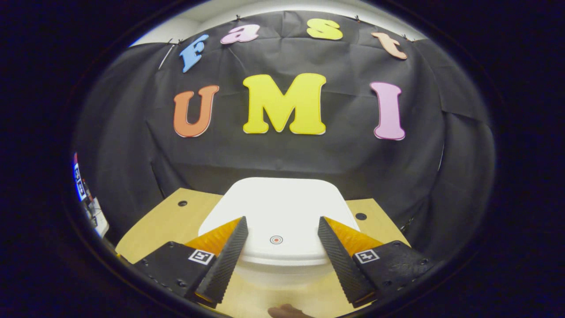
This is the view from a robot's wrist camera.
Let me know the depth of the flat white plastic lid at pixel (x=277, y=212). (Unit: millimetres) Approximately 191 millimetres.
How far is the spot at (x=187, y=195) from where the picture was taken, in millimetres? Approximately 644 millimetres.
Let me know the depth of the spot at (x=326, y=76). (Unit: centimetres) Approximately 45.9 centimetres.
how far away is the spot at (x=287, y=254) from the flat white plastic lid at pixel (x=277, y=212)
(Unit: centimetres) Approximately 7.6 centimetres.
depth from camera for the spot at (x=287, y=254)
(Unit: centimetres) Approximately 12.3 centimetres.
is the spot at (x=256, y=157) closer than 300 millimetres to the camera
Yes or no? No.
